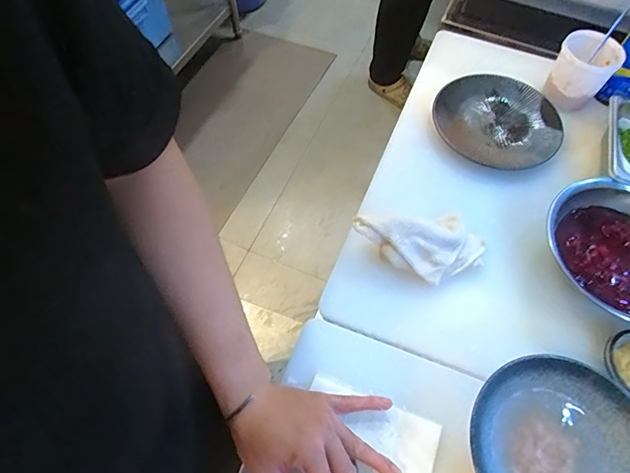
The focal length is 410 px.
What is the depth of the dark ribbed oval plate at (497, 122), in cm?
65.4
